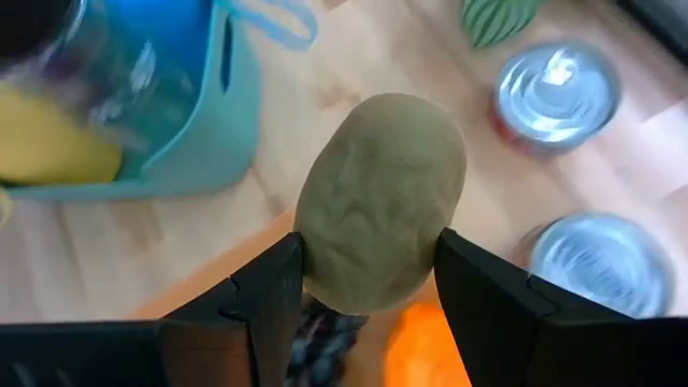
Depth reading at the kiwi @ (381, 194)?

4.1 inches

distance from camera to the tin can @ (557, 92)?

10.4 inches

Actual length of the kiwi @ (381, 194), please.

2.8 inches

